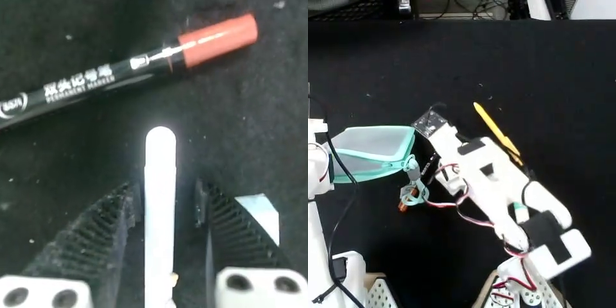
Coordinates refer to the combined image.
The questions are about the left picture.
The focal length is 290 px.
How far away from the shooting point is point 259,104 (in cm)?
11.1

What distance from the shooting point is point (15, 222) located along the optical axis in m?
0.13

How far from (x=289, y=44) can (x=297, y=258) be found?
95 mm

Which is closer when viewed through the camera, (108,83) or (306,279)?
(108,83)

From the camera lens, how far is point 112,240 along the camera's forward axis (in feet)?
0.31

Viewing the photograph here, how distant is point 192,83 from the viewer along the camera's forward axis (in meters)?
0.11

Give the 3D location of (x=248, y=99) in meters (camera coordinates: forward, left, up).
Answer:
(0.110, -0.036, 0.021)

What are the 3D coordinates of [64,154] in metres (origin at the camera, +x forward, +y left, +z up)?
(0.119, 0.036, 0.000)

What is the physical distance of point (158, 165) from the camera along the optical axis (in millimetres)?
115

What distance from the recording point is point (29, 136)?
117 millimetres

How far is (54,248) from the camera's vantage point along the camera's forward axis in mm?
91

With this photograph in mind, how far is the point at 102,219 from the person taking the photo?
10.3cm

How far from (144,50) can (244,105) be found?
4.3 cm

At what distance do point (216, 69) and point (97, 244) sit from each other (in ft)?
0.24

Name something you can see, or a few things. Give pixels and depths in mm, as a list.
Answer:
- black marker (120, 74): 100 mm
- thin white stick (160, 166): 115 mm

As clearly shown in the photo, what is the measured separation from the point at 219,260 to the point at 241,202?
0.127 ft

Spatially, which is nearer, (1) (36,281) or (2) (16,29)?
(1) (36,281)
